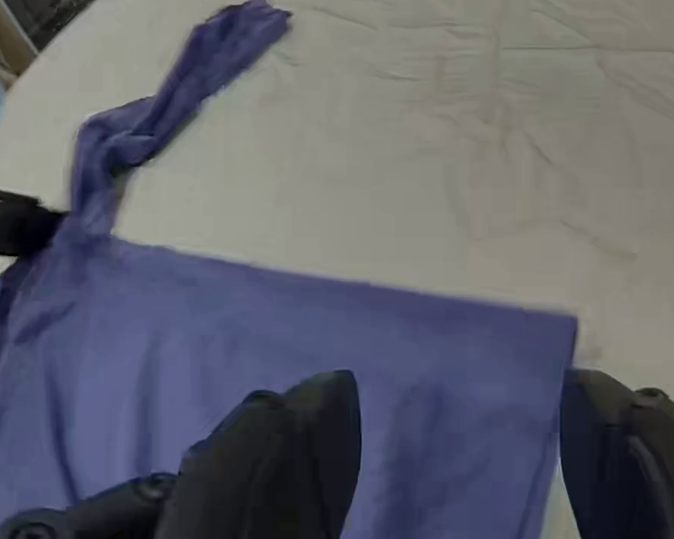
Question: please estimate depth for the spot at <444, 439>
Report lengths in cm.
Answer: 16.8 cm

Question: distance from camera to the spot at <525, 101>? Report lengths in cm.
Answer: 23.5 cm

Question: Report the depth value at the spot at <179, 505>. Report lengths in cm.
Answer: 6.9 cm

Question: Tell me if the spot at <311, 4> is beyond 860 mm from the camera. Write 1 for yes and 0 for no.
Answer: 0

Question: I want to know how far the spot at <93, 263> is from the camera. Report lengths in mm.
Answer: 312 mm

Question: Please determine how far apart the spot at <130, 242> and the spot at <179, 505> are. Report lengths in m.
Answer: 0.275 m

